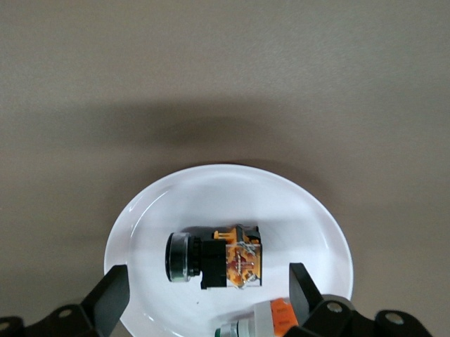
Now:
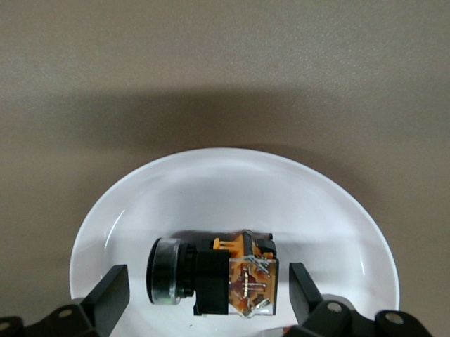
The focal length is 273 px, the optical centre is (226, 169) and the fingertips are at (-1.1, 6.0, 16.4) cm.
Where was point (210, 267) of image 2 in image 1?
[212, 252]
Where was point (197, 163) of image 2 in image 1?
[200, 175]
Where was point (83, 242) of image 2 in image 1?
[114, 237]
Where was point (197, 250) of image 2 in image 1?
[201, 241]
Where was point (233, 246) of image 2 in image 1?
[228, 236]
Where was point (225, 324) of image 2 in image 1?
[225, 297]
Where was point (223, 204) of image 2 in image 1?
[220, 205]
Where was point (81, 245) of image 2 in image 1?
[112, 239]
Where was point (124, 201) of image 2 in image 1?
[144, 205]
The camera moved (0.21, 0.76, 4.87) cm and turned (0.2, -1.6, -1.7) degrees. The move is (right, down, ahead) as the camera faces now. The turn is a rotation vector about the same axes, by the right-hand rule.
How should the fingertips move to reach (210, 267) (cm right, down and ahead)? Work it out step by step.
Match in image 1: (212, 252)
Lens distortion: small
Without the rotation = (212, 252) rotated by (-0.2, 1.6, 1.7) degrees = (217, 253)
Shift in y = 253 − 267 = -14 px
Pixels from centre = 253 − 169 = 84 px
Depth = (focal length × move down − pixels from centre × move ahead) / shift = (273 × 0.76 − 84 × 4.87) / (-14) = (207.48 − 409.08) / (-14) = -201.6 / (-14) = 14.4 cm
Right of the camera = (x − centre x) × depth / focal length = (210 − 226) × 14.4 / 273 = -0.8 cm
Down from the camera = (y − centre y) × depth / focal length = (267 − 169) × 14.4 / 273 = 5.2 cm
From the fingertips = (right, down, depth) − fingertips = (-0.8, 5.2, 14.4) − (-1.1, 6.0, 16.4) = (0.3, -0.8, -2.0) cm
Between the fingers? maybe
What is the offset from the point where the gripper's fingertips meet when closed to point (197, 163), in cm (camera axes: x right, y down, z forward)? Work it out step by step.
Match in image 1: (200, 175)
Lens distortion: small
Without the rotation = (200, 175) rotated by (-0.2, 1.6, 1.7) degrees = (207, 175)
Shift in y = 175 − 163 = 12 px
Pixels from centre = 175 − 169 = 6 px
Depth = (focal length × move down − pixels from centre × move ahead) / shift = (273 × 0.76 − 6 × 4.87) / 12 = (207.48 − 29.22) / 12 = 178.26 / 12 = 14.9 cm
Right of the camera = (x − centre x) × depth / focal length = (197 − 226) × 14.9 / 273 = -1.6 cm
Down from the camera = (y − centre y) × depth / focal length = (163 − 169) × 14.9 / 273 = -0.3 cm
From the fingertips = (right, down, depth) − fingertips = (-1.6, -0.3, 14.9) − (-1.1, 6.0, 16.4) = (-0.5, -6.3, -1.5) cm
Between the fingers? no
